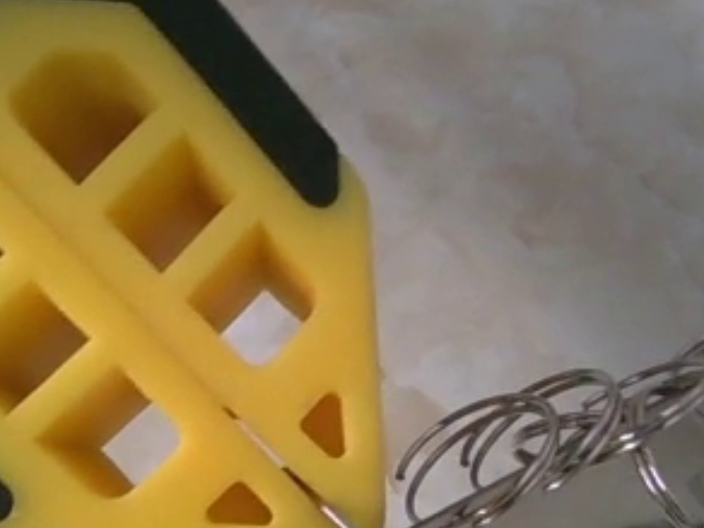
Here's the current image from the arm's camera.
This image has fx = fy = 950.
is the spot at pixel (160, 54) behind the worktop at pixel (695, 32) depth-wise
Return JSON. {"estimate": false}
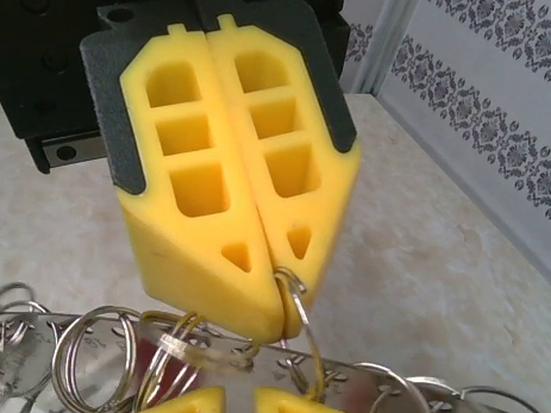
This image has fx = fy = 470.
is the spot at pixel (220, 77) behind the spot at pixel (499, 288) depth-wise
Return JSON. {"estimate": false}
